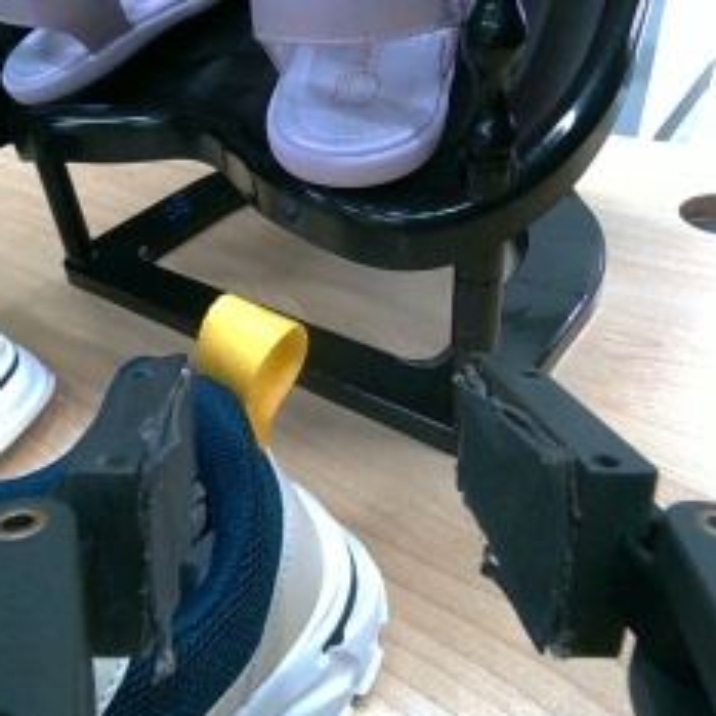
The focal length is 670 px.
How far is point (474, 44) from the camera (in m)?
0.170
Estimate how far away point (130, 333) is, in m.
0.350
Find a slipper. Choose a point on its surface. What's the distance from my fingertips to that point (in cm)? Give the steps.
Where the fingertips would meet: pixel (324, 406), depth ≈ 11.2 cm
Slipper: pixel (348, 35), depth ≈ 16.4 cm
Ahead = object depth - fingertip depth = 16.4 - 11.2 = 5.2 cm
Right of the fingertips ≈ 1.0 cm
Down from the fingertips ≈ -8.9 cm
Straight-line distance = √(ahead² + right² + down²) = √(5.2² + 1.0² + (-8.9)²) = 10.4 cm
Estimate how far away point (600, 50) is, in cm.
20.5
